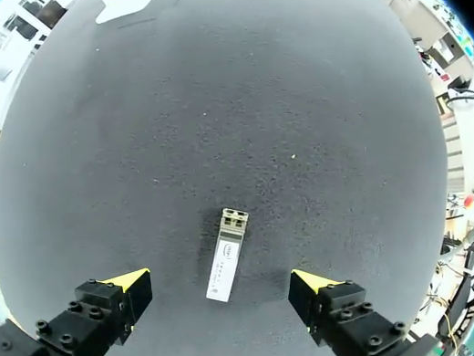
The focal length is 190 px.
Prompt: Where in the image can you see an optical module?
Response: (228, 256)

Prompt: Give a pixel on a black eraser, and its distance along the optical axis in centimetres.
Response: No black eraser visible

